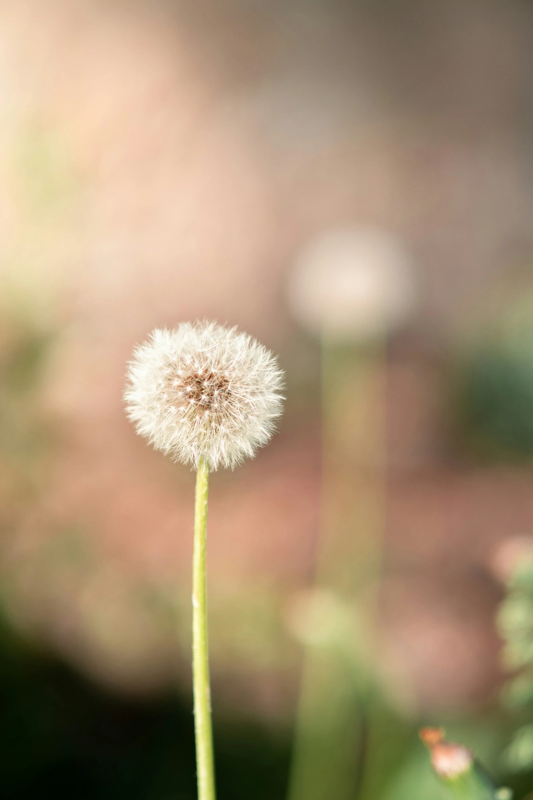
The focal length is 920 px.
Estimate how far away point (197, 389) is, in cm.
24.3
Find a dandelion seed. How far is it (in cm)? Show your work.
Position in the image: (204, 393)
Edge pixels: (129, 372), (279, 415)
Apparent size = sqrt((279 - 129)^2 + (415 - 372)^2) = 156 px
Real size ≈ 4.2 cm
Distance = focal length * real size / apparent size = 920 * 4.2 / 156 = 24.8 cm
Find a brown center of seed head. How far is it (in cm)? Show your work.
Position in the image: (202, 390)
Edge pixels: (174, 390), (229, 389)
Apparent size = sqrt((229 - 174)^2 + (390 - 389)^2) = 55 px
Real size ≈ 1.5 cm
Distance = focal length * real size / apparent size = 920 * 1.5 / 55 = 25.1 cm
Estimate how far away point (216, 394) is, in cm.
24.0
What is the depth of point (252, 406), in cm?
24.4
